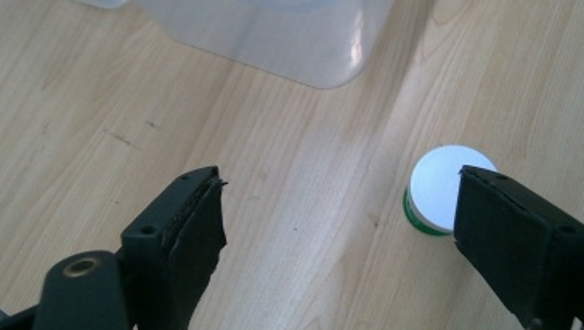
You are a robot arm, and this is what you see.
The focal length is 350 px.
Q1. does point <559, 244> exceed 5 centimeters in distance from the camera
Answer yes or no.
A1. Yes.

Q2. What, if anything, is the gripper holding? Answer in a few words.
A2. Nothing, it's open

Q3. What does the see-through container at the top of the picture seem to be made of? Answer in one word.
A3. Plastic

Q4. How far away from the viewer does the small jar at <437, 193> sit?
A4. Approximately 15.6 centimeters.

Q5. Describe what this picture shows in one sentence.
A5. Two black gripper fingers are spread apart above a light wood-grain surface, with a small round white-topped item with a green side near the right finger and part of a clear container at the top.

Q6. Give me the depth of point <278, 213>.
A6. Approximately 22.7 centimeters.

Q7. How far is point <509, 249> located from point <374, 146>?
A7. Approximately 14.9 centimeters.

